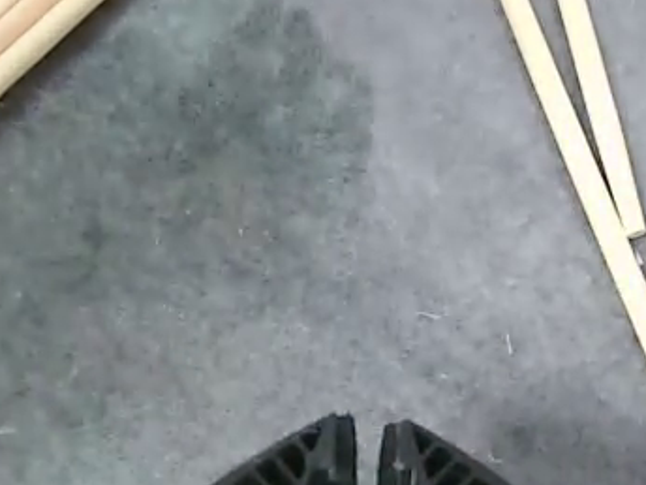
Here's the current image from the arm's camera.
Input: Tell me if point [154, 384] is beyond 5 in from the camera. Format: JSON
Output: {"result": true}
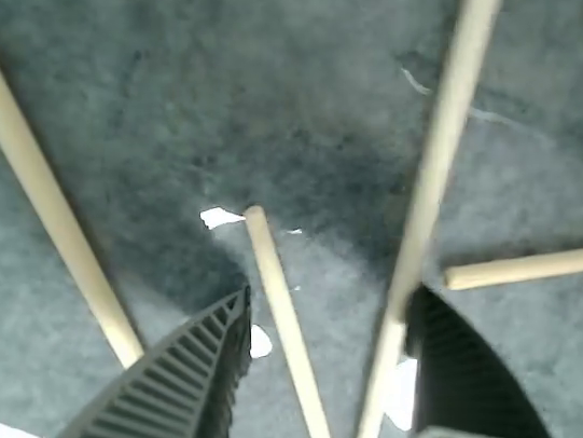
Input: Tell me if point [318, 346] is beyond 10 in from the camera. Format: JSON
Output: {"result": false}
